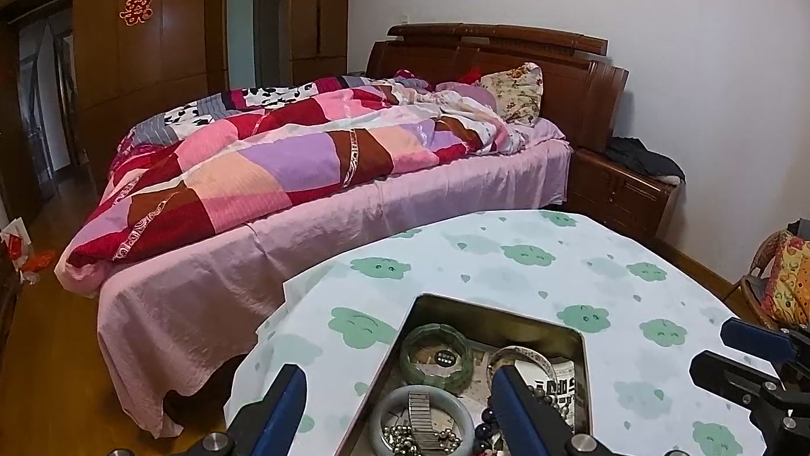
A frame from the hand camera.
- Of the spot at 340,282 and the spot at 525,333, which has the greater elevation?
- the spot at 525,333
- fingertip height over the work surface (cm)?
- 12.0 centimetres
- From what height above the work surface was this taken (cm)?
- 22.5 centimetres
